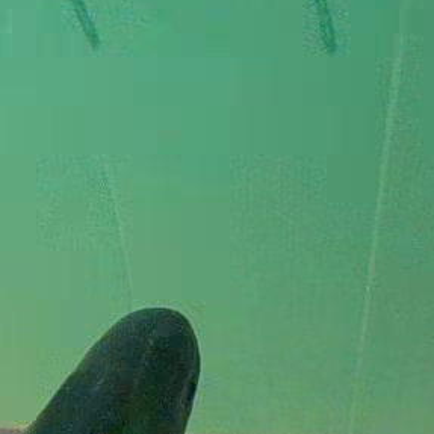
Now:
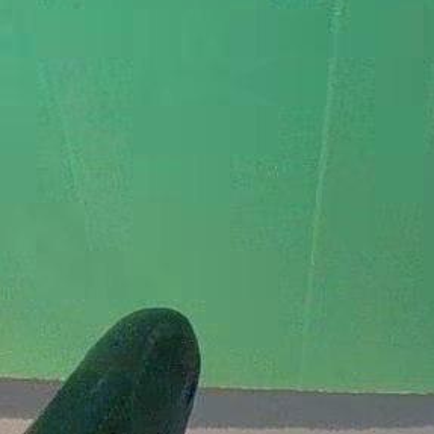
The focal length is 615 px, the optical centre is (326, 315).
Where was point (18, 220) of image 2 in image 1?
[64, 274]
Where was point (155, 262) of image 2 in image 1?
[202, 316]
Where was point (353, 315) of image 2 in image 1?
[407, 370]
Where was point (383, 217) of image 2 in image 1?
out of view
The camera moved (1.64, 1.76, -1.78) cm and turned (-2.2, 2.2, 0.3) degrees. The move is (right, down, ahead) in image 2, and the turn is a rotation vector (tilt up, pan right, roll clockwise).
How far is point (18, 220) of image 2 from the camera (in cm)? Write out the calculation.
Same point in image 1: (64, 274)
Lens distortion: small
Corrected for the turn = (64, 274) rotated by (2.2, -2.2, -0.3) degrees = (34, 251)
Shift in y = 251 - 220 = 31 px
Pixels from centre = 251 - 315 = -64 px
Depth = (focal length * move down - pixels from centre * move ahead) / shift = (615 * 1.76 - (-64) * (-1.78)) / 31 = (1082.4 - 113.92) / 31 = 968.48 / 31 = 31.2 cm
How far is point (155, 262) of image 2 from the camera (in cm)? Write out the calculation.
Same point in image 1: (202, 316)
Lens distortion: small
Corrected for the turn = (202, 316) rotated by (2.2, -2.2, -0.3) degrees = (177, 293)
Shift in y = 293 - 262 = 31 px
Pixels from centre = 293 - 315 = -22 px
Depth = (focal length * move down - pixels from centre * move ahead) / shift = (615 * 1.76 - (-22) * (-1.78)) / 31 = (1082.4 - 39.16) / 31 = 1043.24 / 31 = 33.7 cm
